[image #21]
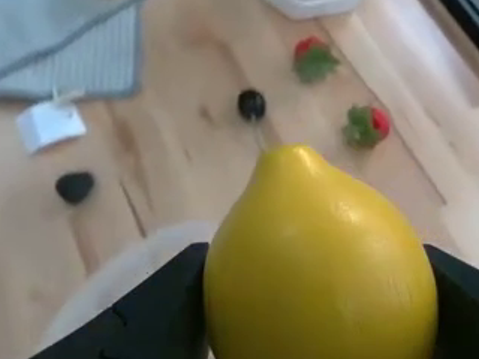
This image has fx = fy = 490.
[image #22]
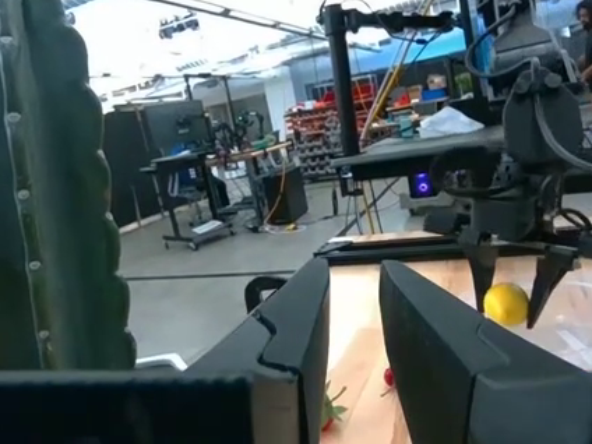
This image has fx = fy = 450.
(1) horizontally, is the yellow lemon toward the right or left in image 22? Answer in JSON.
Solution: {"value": "right"}
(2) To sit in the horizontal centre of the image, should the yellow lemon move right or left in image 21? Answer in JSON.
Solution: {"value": "left"}
